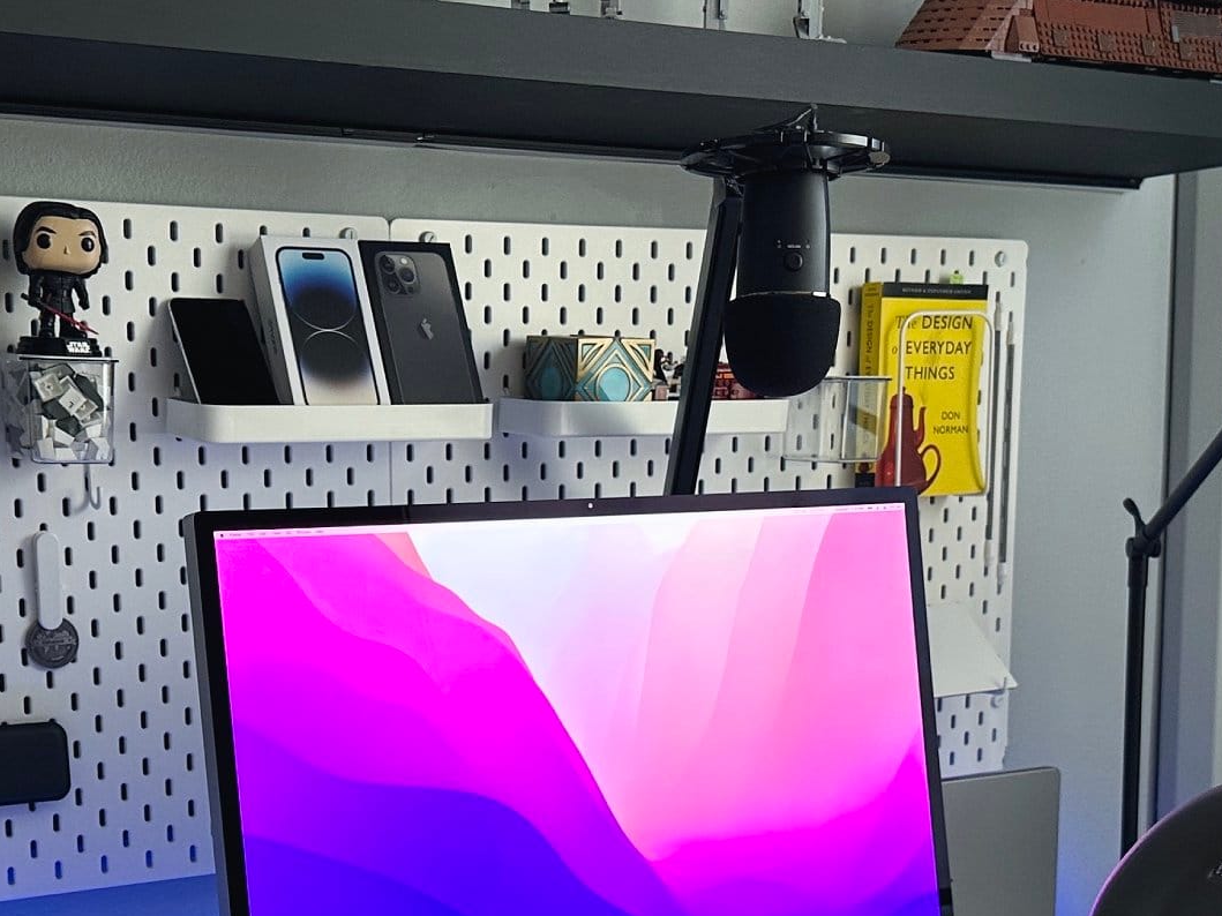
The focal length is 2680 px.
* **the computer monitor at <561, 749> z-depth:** 6.5ft
